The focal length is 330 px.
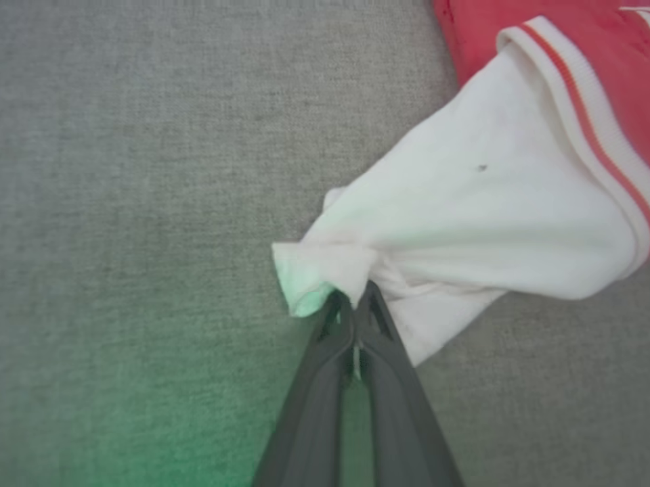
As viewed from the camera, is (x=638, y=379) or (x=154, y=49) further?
(x=154, y=49)

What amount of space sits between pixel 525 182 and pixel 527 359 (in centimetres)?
5.9

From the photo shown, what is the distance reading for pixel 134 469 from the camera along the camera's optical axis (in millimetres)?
99

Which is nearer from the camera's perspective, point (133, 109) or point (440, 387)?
point (440, 387)

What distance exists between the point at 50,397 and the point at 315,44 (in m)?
0.157

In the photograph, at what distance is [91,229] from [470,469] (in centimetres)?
14.5

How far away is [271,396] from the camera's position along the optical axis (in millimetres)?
104

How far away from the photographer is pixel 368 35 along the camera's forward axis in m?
0.144

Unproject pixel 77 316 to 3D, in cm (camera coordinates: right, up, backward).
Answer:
(-7.7, -2.3, -11.0)

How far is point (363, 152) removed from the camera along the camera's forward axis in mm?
125

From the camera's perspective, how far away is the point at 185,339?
0.108m

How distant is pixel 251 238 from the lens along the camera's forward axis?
0.116 meters

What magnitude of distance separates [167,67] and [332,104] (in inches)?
2.66

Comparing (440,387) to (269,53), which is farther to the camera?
(269,53)

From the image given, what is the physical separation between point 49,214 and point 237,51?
9.3 centimetres

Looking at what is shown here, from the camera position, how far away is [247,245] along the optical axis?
0.380 feet

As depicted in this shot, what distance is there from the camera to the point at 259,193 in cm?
12.1

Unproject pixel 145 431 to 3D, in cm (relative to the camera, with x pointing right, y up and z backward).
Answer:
(-5.2, -5.5, -10.2)

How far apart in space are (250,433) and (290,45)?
0.147 metres

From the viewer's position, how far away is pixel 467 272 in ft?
0.319

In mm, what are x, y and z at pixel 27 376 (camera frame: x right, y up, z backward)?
(-89, -40, -106)
